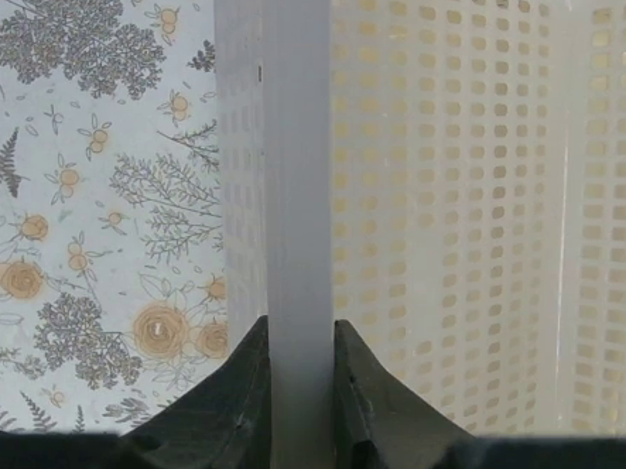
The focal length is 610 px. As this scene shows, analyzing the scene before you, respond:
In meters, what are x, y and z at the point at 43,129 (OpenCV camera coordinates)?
(-0.190, -0.074, 0.430)

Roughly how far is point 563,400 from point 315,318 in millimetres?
210

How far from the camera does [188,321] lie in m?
0.45

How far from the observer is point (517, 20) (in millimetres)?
255

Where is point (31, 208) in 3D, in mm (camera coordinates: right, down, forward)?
(-201, -18, 434)

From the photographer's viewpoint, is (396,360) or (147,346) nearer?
(396,360)

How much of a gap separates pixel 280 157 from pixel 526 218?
0.18 meters

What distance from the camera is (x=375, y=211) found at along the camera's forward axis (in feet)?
0.76

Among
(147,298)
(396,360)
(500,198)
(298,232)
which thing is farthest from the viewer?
(147,298)

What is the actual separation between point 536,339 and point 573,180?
0.245ft

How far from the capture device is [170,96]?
0.43m

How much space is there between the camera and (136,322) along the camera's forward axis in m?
0.44

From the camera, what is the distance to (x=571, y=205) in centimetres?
28.0

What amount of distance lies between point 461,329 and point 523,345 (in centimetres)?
3.7

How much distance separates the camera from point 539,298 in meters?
0.27

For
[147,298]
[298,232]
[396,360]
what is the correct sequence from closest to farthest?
[298,232] < [396,360] < [147,298]

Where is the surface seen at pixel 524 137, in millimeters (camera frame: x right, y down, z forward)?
(92, -42, 266)

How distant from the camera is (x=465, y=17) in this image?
0.798ft

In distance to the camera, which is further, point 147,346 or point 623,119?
point 147,346

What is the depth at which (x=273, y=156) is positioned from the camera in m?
0.12

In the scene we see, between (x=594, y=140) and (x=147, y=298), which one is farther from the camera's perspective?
(x=147, y=298)

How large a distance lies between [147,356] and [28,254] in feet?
0.37

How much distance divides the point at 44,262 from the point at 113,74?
143mm
